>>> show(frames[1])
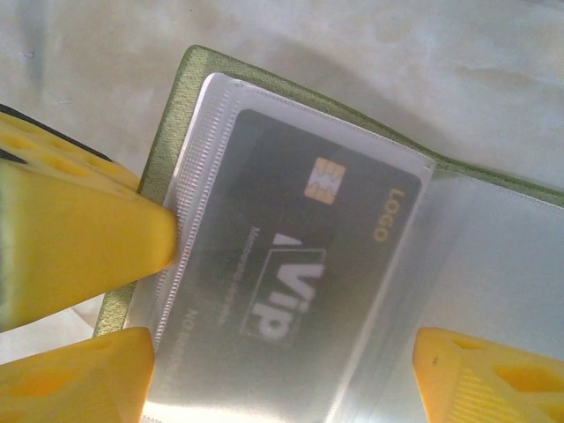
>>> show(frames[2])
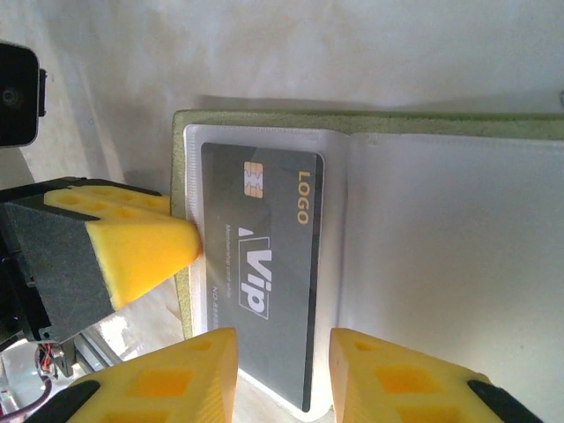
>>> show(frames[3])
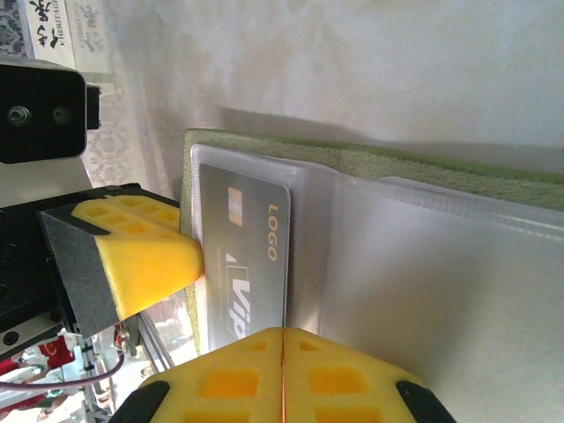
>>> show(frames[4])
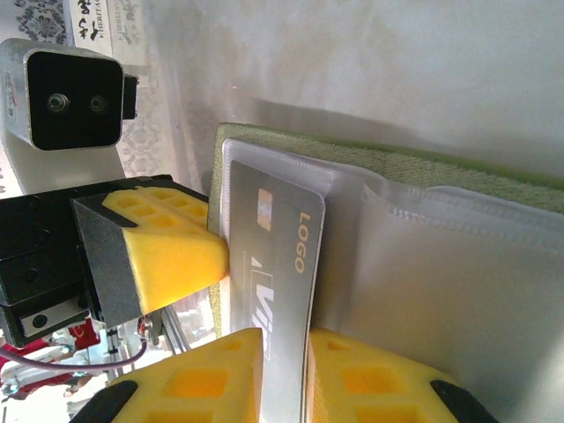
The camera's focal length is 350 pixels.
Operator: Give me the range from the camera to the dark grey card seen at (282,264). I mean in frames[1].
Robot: 0.095 metres
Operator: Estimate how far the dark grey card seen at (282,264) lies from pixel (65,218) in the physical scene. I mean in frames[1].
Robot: 0.052 metres
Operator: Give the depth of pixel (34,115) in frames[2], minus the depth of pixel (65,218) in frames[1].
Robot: 0.087 metres
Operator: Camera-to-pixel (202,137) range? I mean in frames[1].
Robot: 0.089 metres
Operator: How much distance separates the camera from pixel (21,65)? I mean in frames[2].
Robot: 0.146 metres
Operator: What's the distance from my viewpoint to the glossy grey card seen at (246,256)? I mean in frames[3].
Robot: 0.116 metres
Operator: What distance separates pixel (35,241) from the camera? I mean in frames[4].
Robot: 0.146 metres
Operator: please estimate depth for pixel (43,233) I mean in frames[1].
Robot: 0.068 metres
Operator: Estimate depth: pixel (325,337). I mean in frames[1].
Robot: 0.099 metres
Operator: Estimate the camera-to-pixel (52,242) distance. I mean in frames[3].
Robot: 0.142 metres
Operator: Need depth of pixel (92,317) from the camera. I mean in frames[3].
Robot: 0.142 metres
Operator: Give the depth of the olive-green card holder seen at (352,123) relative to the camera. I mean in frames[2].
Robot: 0.100 metres
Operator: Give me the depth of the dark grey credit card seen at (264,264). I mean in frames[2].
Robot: 0.118 metres
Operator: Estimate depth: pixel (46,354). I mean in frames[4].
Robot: 1.172 metres
